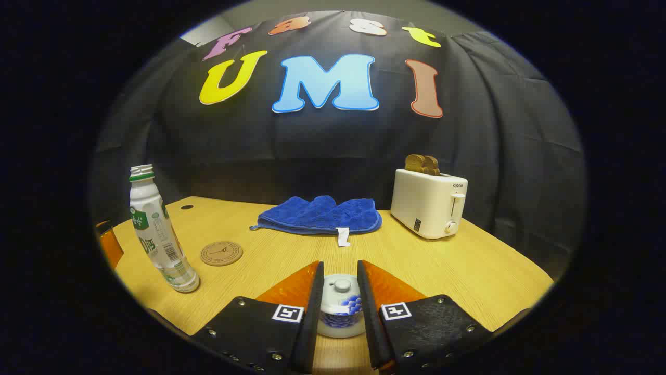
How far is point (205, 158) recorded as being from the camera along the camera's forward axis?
0.511 m

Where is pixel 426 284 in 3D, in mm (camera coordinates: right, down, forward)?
(130, 147, 173)

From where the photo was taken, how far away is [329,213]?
39.3 cm

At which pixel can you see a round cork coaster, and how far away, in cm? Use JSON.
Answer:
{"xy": [221, 253], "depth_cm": 22.5}

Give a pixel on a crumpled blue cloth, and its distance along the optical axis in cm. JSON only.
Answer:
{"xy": [320, 214], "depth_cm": 38.4}

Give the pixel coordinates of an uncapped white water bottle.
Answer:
[158,234]

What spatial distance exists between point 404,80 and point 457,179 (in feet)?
1.640

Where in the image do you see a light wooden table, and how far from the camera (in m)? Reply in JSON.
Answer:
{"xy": [447, 271], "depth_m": 0.194}

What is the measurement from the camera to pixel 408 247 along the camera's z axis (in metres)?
0.287

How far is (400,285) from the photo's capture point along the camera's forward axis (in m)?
0.091

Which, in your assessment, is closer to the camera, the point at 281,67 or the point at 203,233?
the point at 203,233

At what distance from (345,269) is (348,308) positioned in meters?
0.145

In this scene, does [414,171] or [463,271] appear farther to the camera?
[414,171]

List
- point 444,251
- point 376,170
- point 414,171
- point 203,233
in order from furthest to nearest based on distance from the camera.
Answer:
point 376,170, point 414,171, point 203,233, point 444,251

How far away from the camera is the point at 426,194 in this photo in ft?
1.031

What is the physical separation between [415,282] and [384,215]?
311 mm

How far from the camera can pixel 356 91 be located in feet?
1.570

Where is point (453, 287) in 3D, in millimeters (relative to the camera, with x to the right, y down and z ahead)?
(168, 152, 151)

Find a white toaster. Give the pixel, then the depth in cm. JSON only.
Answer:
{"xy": [429, 202], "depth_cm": 30.7}

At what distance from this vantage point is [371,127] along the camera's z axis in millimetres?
508

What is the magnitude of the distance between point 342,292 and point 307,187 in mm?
466

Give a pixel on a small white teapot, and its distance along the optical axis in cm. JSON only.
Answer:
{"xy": [341, 307], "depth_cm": 8.9}

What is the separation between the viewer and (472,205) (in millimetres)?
465
